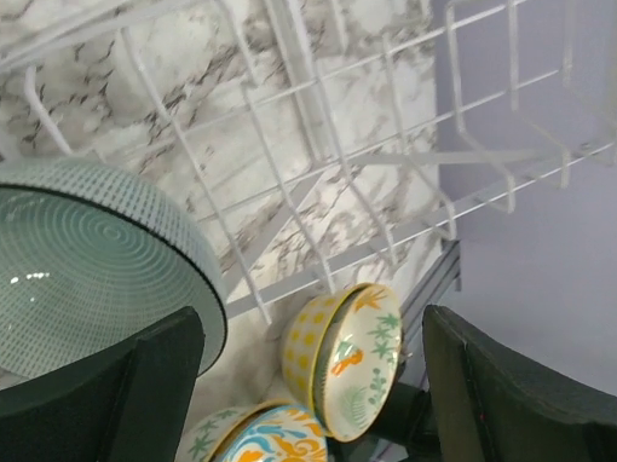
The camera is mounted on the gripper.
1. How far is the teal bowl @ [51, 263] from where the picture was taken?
The depth is 216 millimeters.
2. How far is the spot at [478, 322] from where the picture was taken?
The depth is 752 millimeters.
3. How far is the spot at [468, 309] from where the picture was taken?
The depth is 751 millimeters.
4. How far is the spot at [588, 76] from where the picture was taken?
The depth is 517 millimeters.
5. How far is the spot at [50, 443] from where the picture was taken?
The depth is 70 millimeters.
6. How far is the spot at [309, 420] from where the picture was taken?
The depth is 303 millimeters.
